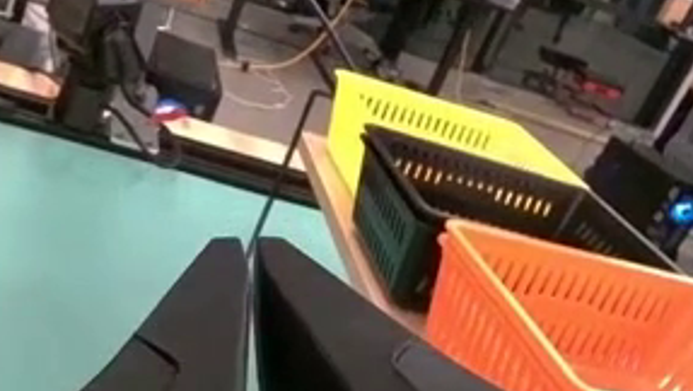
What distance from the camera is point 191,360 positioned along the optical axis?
70mm

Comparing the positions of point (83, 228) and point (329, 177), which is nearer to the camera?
point (329, 177)

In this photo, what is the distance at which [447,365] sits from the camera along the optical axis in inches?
2.86

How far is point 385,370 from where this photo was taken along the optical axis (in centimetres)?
7.1

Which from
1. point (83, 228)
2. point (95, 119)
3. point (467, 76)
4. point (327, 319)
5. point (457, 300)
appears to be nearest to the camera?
point (327, 319)

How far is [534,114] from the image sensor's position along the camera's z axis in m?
3.867

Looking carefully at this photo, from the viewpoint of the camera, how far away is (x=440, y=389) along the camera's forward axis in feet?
0.223

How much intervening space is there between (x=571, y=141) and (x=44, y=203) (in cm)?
341.7

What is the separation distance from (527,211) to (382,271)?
4.53 inches

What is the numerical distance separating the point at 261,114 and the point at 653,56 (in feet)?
6.850

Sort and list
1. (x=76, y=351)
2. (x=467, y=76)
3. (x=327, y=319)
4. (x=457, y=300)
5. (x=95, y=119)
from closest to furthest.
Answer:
(x=327, y=319)
(x=457, y=300)
(x=76, y=351)
(x=95, y=119)
(x=467, y=76)

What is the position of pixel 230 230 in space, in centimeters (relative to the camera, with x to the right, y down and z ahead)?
(-10.5, 3.1, 69.9)

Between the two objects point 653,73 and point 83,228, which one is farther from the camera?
point 653,73

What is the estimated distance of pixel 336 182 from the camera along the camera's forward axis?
0.504 meters

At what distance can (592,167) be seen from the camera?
132.75 inches

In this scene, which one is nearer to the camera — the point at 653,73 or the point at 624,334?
the point at 624,334

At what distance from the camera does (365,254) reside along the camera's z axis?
1.407ft

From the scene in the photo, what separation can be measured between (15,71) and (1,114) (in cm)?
9.5

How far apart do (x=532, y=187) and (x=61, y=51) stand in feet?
1.544

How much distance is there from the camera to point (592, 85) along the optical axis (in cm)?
402.3

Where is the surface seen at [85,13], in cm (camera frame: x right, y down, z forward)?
(-23.3, -16.4, 66.9)

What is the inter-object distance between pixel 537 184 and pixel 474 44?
351.9 cm

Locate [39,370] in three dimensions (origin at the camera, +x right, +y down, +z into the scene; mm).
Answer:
(-182, 105, 449)
